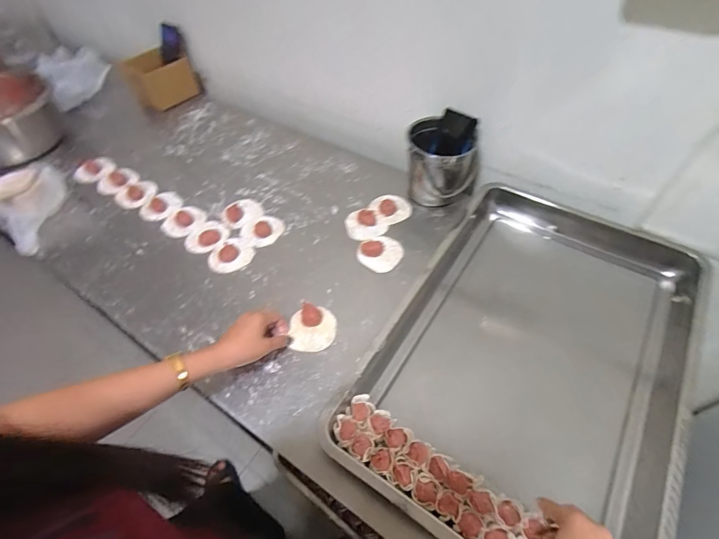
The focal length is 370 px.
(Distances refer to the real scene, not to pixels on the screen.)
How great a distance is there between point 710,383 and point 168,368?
100.0 cm

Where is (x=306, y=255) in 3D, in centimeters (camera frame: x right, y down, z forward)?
(-10.1, -2.7, 71.5)

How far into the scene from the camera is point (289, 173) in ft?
2.81

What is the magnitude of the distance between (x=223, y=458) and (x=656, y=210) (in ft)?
4.24

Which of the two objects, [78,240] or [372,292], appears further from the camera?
[78,240]

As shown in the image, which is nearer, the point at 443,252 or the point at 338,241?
the point at 443,252

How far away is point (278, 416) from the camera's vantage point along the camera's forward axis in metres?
0.53

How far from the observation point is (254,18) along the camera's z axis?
1147 millimetres

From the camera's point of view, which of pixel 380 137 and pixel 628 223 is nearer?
pixel 628 223

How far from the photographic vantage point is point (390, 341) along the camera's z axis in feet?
1.85

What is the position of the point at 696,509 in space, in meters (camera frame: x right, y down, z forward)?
(0.551, 0.394, 0.610)

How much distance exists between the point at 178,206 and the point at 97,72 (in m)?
0.62

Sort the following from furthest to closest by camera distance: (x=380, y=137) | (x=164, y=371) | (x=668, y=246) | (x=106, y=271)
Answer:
(x=380, y=137)
(x=106, y=271)
(x=668, y=246)
(x=164, y=371)

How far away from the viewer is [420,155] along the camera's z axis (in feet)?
2.25

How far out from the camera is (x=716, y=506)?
0.59 m

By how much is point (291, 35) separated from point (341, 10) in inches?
8.09

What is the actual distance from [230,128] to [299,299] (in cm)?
60.0

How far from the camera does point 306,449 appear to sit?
19.94 inches

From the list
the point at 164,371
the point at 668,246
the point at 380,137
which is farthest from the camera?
the point at 380,137

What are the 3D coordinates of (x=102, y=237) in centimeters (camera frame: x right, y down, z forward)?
(-52.2, -6.4, 75.7)

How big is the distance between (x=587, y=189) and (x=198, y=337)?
742 mm

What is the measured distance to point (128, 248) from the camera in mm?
737

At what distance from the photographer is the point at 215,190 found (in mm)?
840
